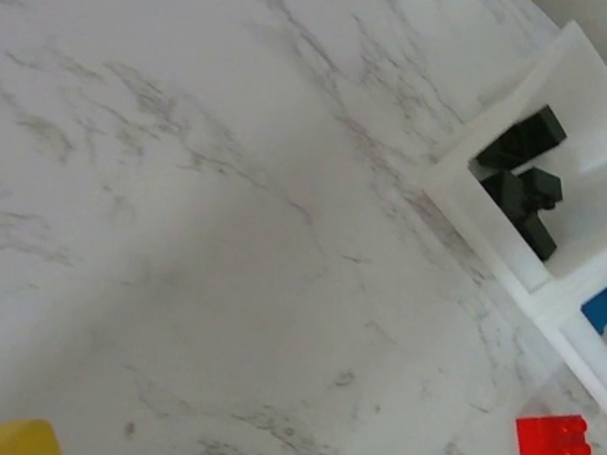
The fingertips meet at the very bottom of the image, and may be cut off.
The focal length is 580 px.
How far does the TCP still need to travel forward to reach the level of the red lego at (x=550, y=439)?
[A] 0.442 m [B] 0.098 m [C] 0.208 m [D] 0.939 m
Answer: C
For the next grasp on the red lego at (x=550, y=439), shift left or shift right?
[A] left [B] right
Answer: B
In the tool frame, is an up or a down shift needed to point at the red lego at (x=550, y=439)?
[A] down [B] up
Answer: A
